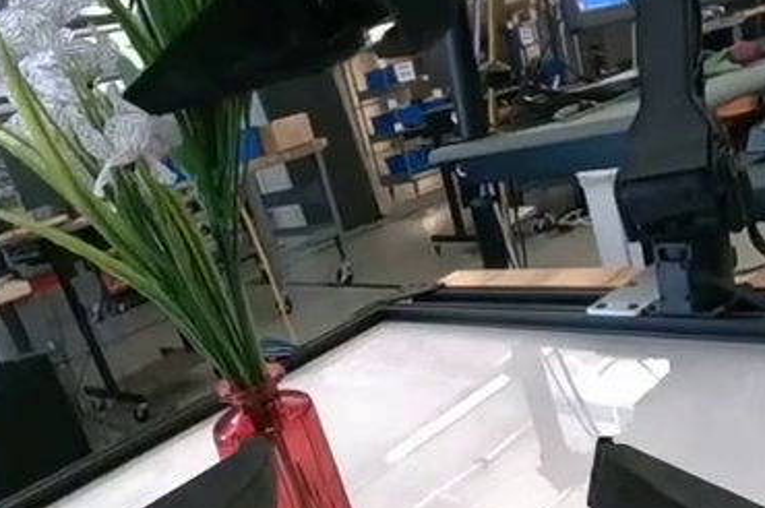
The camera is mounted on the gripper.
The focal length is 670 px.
1. Tell me whether the jaws would still fall short of the blossoms @ x=129, y=135 once pushed 8.4 cm along their axis.
Yes.
2. Where's the blossoms @ x=129, y=135 relative to the claw, left or right? Tell me briefly.
Going by the photo, left.
